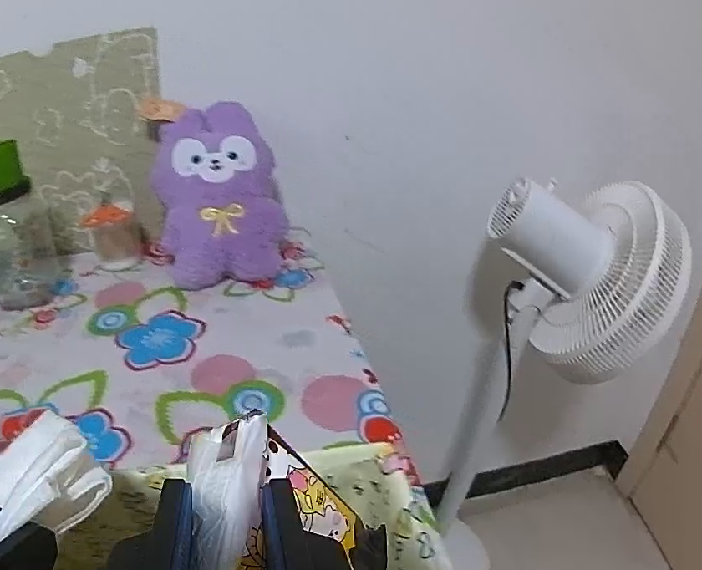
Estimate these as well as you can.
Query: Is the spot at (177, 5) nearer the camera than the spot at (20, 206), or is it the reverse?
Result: the spot at (20, 206)
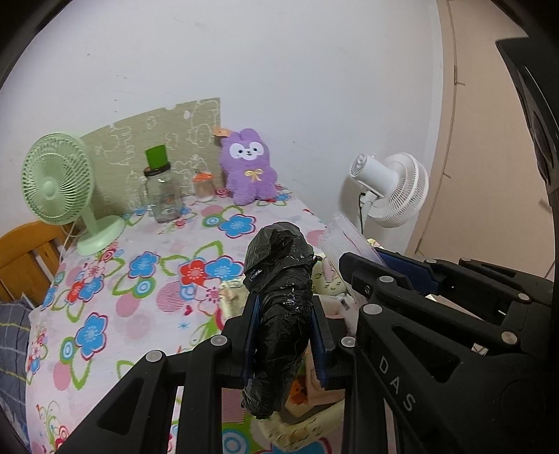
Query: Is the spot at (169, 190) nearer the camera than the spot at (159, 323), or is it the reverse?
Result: the spot at (159, 323)
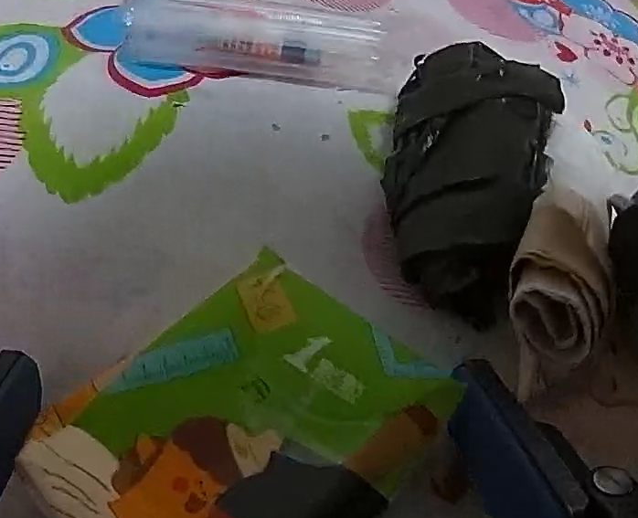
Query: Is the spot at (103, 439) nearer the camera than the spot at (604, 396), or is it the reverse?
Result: the spot at (103, 439)
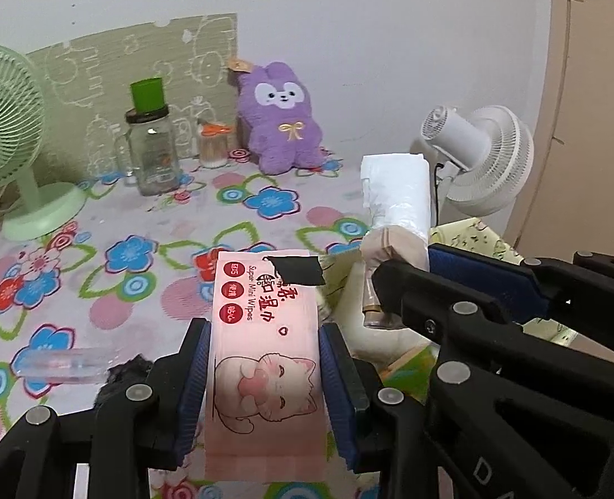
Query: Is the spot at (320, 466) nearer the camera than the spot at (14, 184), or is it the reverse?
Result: the spot at (320, 466)
